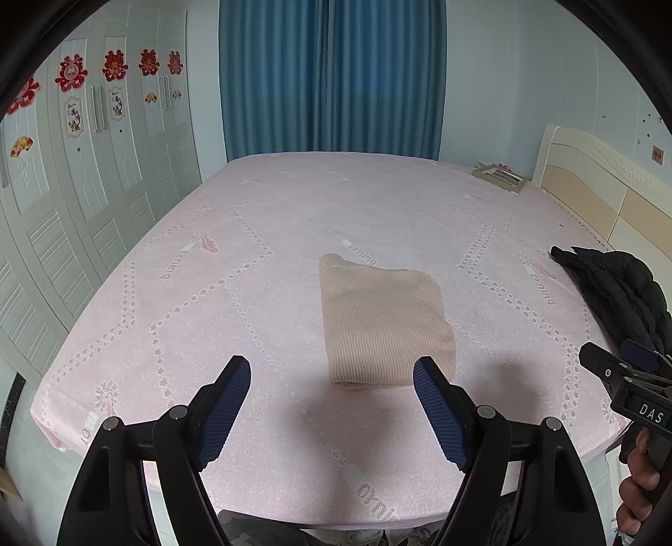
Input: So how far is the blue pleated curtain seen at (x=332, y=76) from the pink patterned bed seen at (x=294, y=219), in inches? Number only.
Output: 62.6
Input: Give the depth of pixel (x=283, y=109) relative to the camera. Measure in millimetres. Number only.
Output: 1707
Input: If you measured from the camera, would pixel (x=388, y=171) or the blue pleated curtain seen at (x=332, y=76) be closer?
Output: pixel (x=388, y=171)
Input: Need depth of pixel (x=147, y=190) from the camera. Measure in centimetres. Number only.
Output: 141.2
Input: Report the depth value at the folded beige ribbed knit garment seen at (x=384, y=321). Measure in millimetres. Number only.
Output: 390
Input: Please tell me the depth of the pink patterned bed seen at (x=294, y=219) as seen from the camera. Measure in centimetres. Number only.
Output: 75.6
